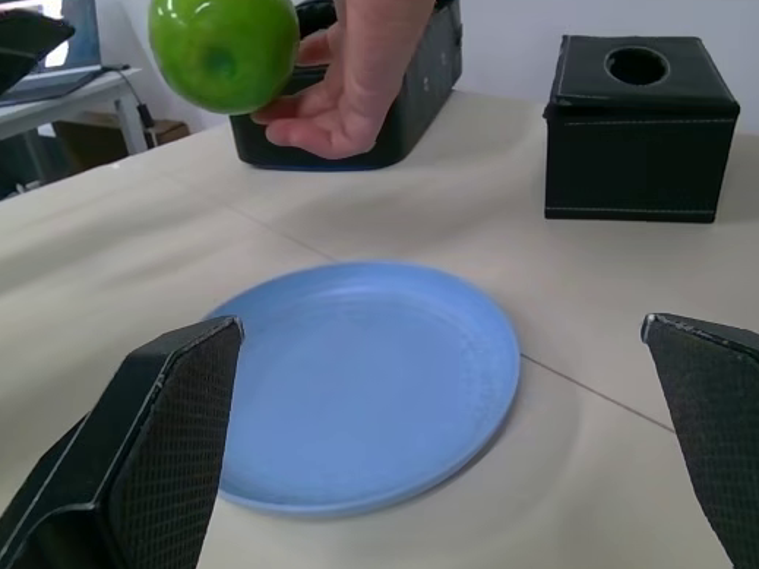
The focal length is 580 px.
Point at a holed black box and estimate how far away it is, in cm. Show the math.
Location: (641, 127)
Endpoints: (547, 125), (734, 131)
Apparent size = sqrt((734 - 547)^2 + (131 - 125)^2) = 187 px
Actual size: about 11.7 cm
Distance = focal length * actual size / apparent size = 580 * 11.7 / 187 = 36.3 cm
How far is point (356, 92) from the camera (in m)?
0.251
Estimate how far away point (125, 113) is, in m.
1.250
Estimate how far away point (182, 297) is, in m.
0.434
